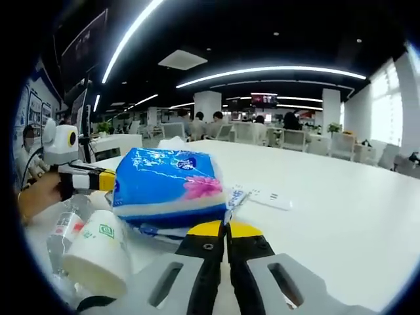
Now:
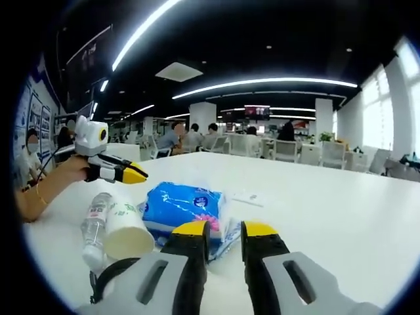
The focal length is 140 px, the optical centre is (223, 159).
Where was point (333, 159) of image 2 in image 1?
[341, 151]
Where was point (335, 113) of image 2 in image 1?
[343, 104]
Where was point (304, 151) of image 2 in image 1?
[312, 142]
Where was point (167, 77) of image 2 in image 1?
[170, 65]
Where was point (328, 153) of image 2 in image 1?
[337, 144]
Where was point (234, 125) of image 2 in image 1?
[240, 113]
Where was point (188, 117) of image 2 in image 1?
[193, 106]
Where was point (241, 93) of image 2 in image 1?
[246, 81]
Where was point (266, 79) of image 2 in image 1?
[273, 67]
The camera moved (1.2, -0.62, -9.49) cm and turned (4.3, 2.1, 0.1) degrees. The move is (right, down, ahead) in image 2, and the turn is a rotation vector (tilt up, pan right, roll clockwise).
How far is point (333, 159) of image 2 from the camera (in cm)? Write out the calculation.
Match in image 1: (341, 151)
Lens distortion: too large to triangulate
Estimated depth: about 204.4 cm
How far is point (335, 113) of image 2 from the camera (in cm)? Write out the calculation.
Match in image 1: (343, 104)
Lens distortion: too large to triangulate
Estimated depth: about 426.2 cm
